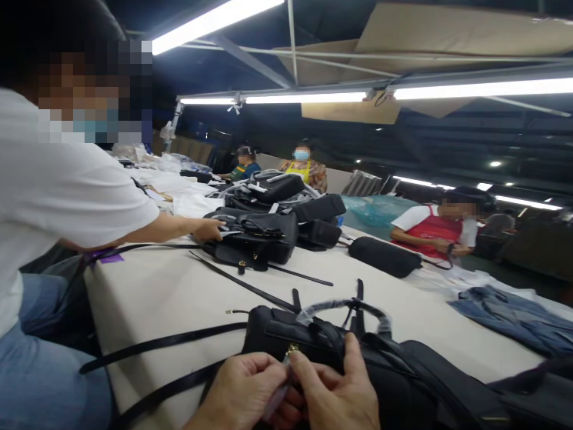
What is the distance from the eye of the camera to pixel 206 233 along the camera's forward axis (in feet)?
2.492

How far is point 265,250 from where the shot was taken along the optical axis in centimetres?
80.1

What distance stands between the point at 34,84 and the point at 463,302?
1395mm

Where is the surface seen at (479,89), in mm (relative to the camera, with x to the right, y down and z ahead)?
(936, -833, 1377)

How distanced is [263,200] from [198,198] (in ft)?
1.140

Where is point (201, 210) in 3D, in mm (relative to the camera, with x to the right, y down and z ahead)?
(-391, -29, 1065)

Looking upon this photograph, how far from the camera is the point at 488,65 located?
1124mm

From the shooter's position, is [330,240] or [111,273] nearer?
[111,273]

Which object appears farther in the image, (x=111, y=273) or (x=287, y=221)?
(x=287, y=221)

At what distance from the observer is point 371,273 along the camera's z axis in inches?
41.86

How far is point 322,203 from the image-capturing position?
1.247 meters

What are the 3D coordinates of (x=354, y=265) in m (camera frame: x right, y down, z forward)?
(0.275, 0.284, 1.106)

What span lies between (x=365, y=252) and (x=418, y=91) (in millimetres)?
1138

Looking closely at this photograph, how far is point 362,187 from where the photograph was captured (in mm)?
3410

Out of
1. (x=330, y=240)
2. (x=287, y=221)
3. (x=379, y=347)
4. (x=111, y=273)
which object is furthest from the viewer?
(x=330, y=240)

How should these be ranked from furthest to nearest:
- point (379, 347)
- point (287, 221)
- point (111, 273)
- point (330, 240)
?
point (330, 240) → point (287, 221) → point (111, 273) → point (379, 347)

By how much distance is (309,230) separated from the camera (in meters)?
1.067

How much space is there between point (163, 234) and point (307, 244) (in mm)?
731

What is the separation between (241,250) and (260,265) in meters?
0.099

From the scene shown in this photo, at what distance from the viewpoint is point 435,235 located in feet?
5.969

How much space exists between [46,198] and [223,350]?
0.433 m

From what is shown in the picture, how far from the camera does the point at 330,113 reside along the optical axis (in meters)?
1.897
